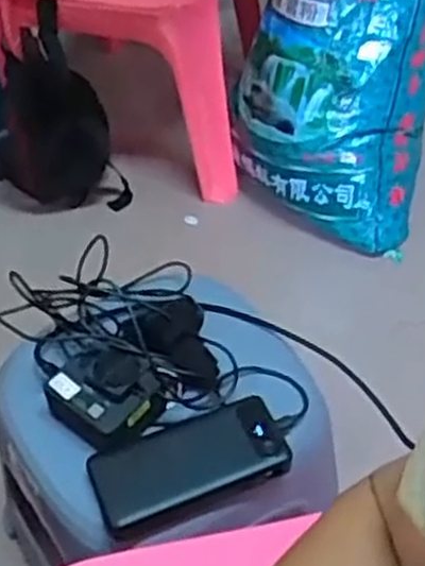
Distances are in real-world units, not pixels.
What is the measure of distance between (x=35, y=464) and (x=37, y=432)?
28mm

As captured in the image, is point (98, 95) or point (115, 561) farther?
point (98, 95)

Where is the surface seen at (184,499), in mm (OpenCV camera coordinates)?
(-22, 170, 667)

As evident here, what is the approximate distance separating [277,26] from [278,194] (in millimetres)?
244

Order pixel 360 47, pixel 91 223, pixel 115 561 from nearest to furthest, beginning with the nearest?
pixel 115 561
pixel 360 47
pixel 91 223

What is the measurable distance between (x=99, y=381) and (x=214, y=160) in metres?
0.692

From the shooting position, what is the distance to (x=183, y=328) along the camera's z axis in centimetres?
75.1

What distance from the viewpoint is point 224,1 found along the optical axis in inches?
60.76

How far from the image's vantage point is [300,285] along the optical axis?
2028mm

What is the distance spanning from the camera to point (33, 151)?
1260 millimetres

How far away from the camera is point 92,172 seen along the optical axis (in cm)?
130.8

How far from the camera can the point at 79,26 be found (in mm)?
1139

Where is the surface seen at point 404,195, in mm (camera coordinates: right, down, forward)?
(274, -125, 1191)

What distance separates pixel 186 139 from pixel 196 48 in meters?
0.188

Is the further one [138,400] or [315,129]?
[315,129]

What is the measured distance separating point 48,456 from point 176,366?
0.132m

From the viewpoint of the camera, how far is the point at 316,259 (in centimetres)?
200.2

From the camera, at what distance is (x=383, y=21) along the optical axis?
3.480 feet

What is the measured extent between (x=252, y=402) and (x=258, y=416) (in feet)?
0.047

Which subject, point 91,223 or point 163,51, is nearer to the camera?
point 163,51

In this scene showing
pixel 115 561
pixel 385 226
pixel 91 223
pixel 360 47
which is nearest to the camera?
pixel 115 561

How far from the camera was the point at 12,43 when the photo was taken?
1.142 metres

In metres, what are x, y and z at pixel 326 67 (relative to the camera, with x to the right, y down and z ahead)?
(0.149, -0.280, 1.092)
